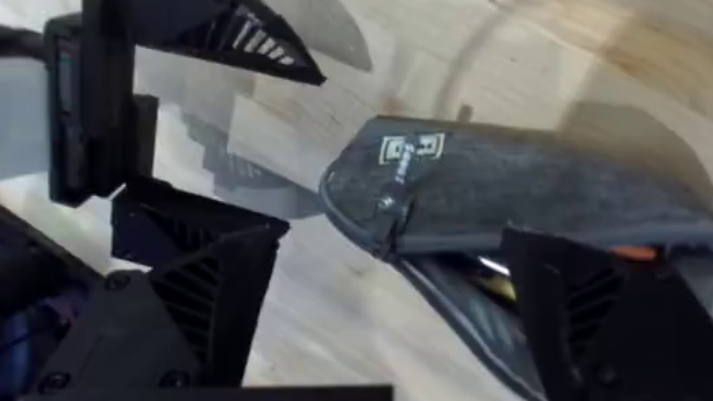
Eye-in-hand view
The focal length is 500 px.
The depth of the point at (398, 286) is 36.8 cm.
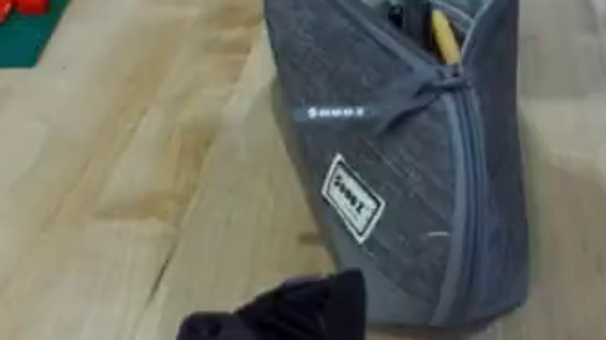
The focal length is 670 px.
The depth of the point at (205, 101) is 40.4 cm.
